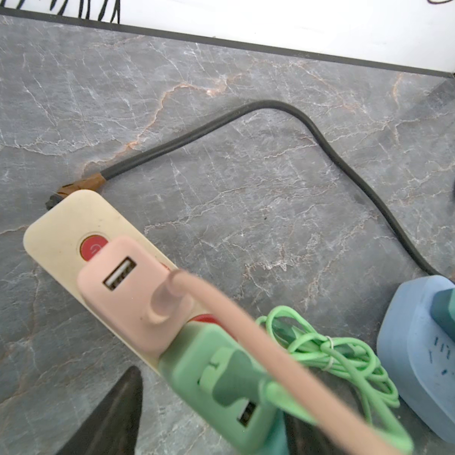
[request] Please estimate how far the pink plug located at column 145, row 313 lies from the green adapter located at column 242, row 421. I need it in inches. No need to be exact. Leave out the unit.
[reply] 2
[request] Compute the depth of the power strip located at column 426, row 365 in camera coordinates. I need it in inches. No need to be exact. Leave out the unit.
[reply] 7
